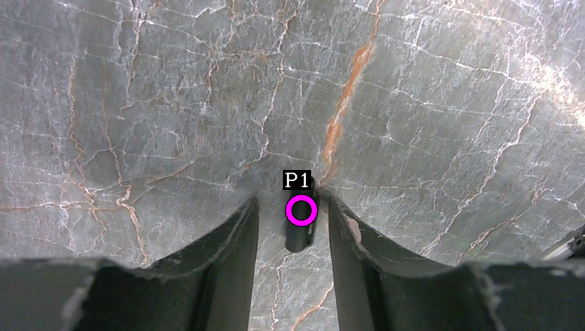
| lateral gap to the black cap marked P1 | right 4 mm |
